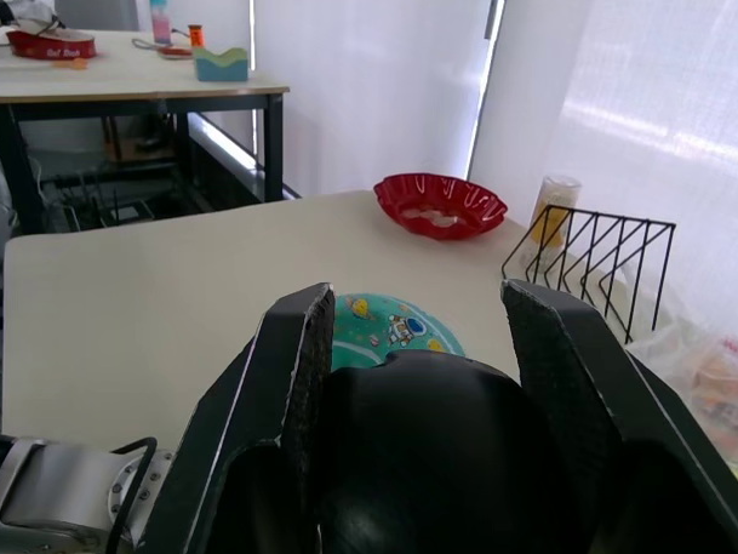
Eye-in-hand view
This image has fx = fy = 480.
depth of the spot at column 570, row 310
74 millimetres
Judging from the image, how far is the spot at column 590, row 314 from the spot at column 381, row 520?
44 millimetres
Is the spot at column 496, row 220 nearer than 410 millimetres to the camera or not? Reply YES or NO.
NO
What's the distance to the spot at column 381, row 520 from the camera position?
62 millimetres
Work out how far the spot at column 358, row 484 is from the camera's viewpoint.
66 millimetres
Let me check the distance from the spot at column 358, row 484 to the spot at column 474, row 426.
19 millimetres
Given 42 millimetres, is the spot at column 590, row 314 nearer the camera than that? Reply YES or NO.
NO
